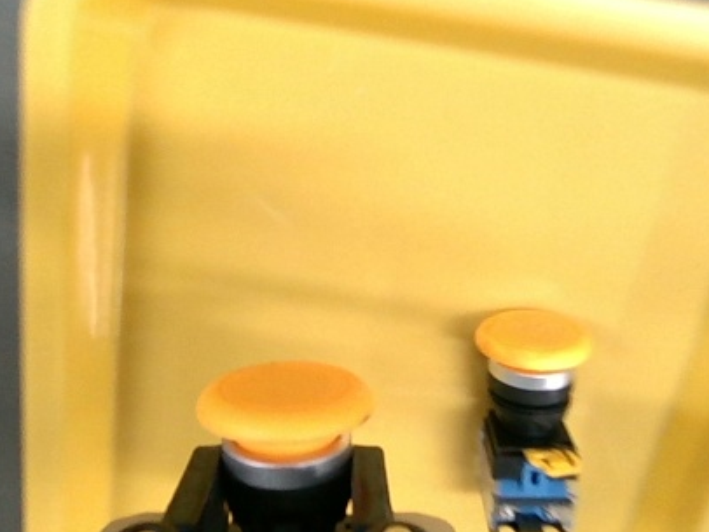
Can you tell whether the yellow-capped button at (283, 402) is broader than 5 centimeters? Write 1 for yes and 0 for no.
0
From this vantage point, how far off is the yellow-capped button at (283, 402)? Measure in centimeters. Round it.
Around 15 centimeters
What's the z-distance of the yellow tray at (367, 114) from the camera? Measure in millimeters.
Around 236 millimeters
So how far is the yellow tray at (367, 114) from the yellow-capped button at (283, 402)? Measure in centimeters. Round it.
Around 12 centimeters
